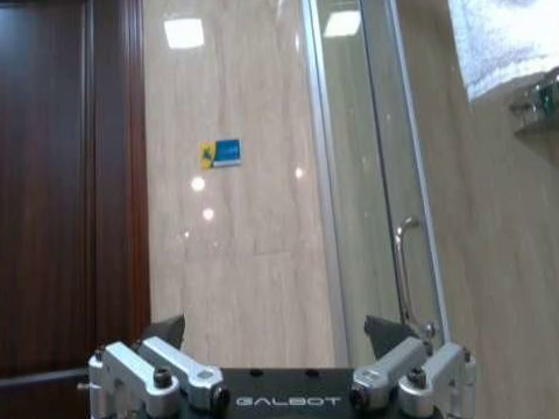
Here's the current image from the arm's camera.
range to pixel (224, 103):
1161 millimeters
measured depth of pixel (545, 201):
1294 millimeters
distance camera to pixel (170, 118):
1126 millimeters
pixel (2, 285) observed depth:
1061 millimeters
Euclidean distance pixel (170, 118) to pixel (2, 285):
612 millimeters
